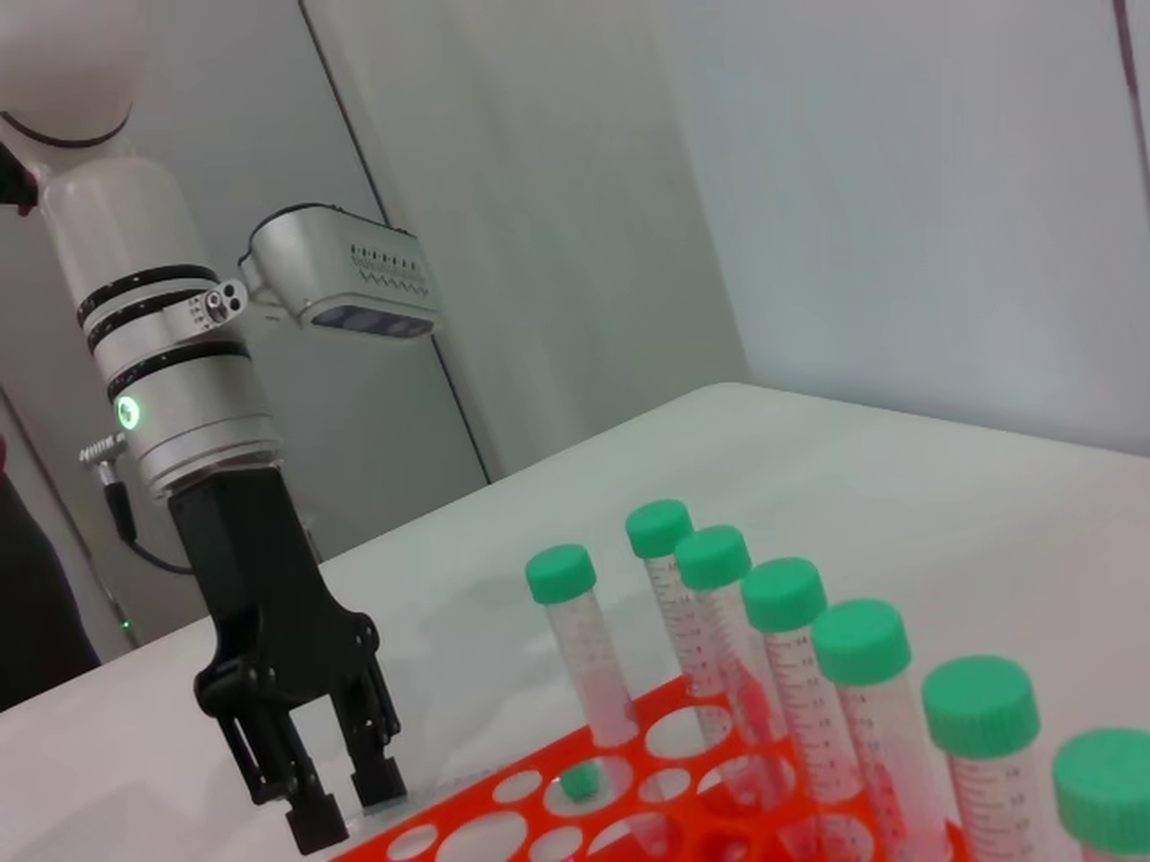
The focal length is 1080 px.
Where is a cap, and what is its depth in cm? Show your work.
Pixel: (980, 701)
Opposite edges: (928, 718), (1034, 697)
Size in the image = √((1034 - 928)² + (718 - 697)²) = 108 px
True size ≈ 2.0 cm
Depth = focal length × true size / size in the image = 1080 × 2.0 / 108 = 20.0 cm
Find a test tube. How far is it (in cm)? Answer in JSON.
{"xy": [859, 636], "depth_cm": 24.4}
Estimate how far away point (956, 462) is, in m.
0.605
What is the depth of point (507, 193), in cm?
147.3
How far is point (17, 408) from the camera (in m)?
1.757
